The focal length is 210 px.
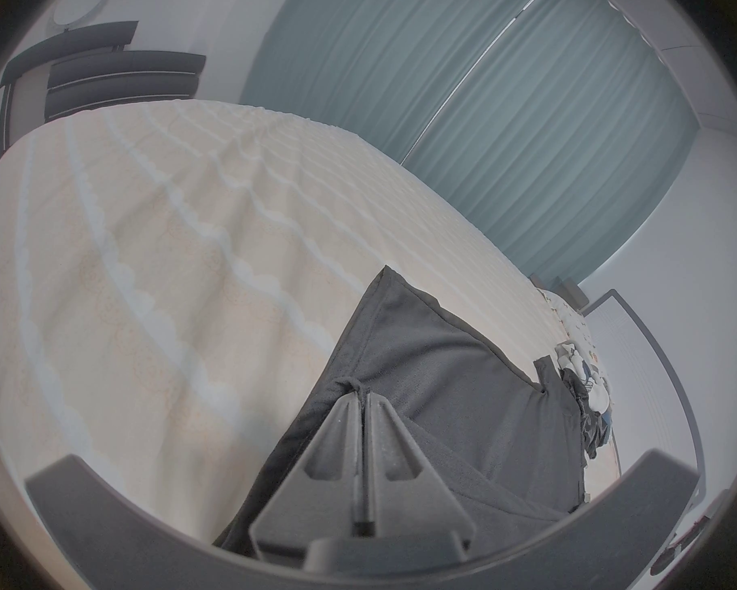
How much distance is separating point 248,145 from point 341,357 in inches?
15.02

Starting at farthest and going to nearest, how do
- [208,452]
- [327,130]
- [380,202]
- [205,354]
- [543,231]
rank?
[543,231] → [327,130] → [380,202] → [205,354] → [208,452]

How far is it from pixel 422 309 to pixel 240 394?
19.8 cm

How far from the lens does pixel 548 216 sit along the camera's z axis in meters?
1.167

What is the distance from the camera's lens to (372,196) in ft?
1.352

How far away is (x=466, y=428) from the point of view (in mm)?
163

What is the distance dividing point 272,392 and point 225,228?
0.442 feet

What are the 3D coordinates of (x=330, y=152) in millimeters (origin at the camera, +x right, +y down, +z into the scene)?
(-99, -379, 484)

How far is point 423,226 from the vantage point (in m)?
0.467

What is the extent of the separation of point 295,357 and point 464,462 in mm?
158

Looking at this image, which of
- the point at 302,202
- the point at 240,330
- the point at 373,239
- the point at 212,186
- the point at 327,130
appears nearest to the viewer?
the point at 240,330

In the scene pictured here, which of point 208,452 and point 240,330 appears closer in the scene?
point 208,452

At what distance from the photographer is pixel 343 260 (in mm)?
226

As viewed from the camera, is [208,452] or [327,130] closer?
[208,452]

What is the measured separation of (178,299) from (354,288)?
15.0cm

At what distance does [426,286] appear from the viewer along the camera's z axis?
295 mm

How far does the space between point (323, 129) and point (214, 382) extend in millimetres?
938

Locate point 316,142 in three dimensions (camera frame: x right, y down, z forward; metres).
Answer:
(-0.143, -0.427, 0.493)

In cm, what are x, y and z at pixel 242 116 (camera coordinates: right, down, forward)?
(-31.5, -45.0, 36.9)

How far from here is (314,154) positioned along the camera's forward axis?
40.9 cm

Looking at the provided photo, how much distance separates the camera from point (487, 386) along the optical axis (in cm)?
21.9

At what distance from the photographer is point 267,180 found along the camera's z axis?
0.787 ft

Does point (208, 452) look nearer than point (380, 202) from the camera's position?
Yes
